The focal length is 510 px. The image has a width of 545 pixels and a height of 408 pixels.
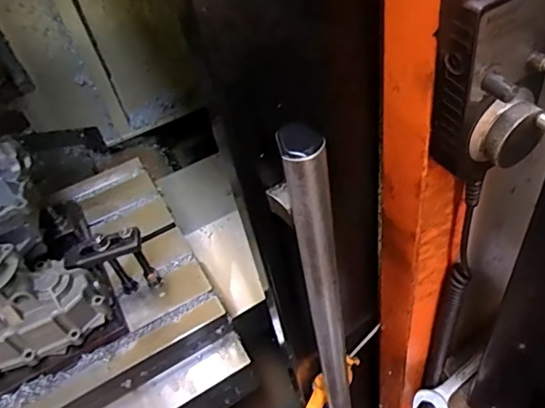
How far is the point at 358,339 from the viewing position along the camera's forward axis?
662 millimetres

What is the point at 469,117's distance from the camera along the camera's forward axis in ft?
0.984

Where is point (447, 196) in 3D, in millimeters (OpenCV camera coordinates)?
(147, -6, 409)

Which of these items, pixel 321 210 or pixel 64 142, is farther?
pixel 64 142

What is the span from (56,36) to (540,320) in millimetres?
1572

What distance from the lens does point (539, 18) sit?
27.1 centimetres

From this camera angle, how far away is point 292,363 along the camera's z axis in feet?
2.170

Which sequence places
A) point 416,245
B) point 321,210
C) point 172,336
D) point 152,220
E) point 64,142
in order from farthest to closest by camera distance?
point 64,142 > point 152,220 > point 172,336 > point 416,245 > point 321,210

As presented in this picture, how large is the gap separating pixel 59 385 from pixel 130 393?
121 millimetres

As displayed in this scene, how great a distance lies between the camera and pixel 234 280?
1.146 meters

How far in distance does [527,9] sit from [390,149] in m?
0.160

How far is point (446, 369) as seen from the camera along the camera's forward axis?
2.225 ft

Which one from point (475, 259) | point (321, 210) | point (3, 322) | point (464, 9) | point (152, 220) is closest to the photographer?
point (464, 9)

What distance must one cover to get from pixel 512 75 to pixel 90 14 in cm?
154.4

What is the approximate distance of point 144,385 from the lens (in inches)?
39.29

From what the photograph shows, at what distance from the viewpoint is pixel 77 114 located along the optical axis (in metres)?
1.759

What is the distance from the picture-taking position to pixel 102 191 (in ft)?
4.084

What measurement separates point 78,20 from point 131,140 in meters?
0.458

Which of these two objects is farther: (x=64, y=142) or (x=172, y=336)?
(x=64, y=142)

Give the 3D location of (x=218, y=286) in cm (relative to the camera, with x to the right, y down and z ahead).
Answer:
(-10.6, 16.8, 106.8)

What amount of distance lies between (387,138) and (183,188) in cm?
103.8

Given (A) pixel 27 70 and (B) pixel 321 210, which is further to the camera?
(A) pixel 27 70

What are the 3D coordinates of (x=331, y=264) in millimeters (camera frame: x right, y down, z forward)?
(47, 47, 394)
